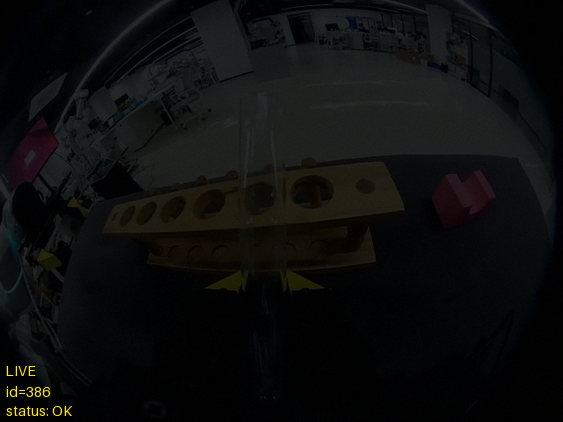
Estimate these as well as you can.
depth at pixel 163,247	0.18 m
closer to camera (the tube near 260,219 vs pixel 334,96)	the tube near 260,219
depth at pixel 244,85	3.24 m
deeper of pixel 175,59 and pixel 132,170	pixel 175,59
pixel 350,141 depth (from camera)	1.48 m
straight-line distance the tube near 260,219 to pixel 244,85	4.03 m
